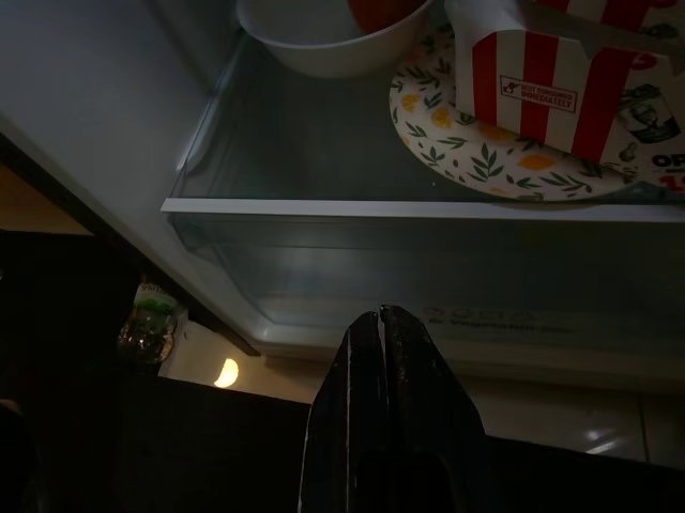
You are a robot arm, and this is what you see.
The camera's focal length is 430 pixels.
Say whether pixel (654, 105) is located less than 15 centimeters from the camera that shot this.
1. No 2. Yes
1
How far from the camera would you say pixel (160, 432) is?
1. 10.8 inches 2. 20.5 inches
2
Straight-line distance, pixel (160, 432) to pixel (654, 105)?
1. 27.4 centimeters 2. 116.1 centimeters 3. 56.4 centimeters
3
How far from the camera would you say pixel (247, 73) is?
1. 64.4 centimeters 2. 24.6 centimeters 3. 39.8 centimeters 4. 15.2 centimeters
3
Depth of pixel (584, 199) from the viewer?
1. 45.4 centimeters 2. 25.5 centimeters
2
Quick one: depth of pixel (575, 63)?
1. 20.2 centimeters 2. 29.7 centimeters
1
